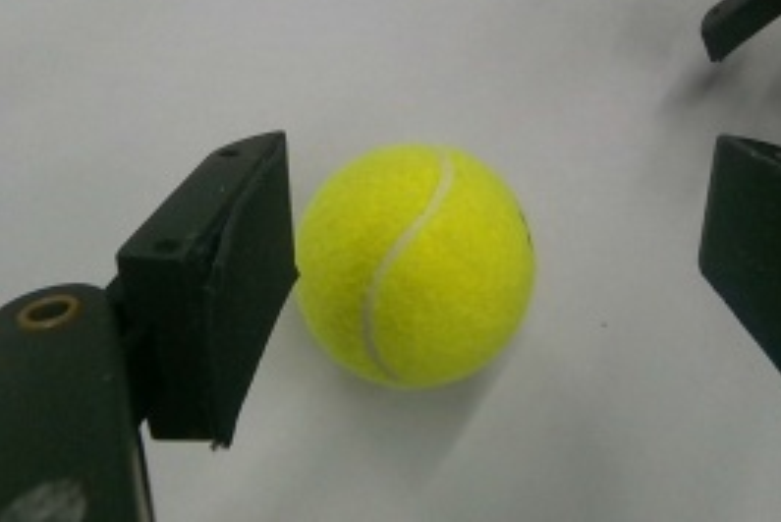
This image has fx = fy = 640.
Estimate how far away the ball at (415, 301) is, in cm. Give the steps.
Real size ≈ 6.1 cm
Endpoints: (415, 145), (415, 387)
Size in pixels = 387 − 145 = 242 px
Distance from the camera = focal length × real size ÷ size in pixels = 640 × 6.1 ÷ 242 = 16.1 cm
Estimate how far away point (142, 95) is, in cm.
21.8
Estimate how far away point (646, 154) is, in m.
0.28
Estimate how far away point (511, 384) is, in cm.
20.6
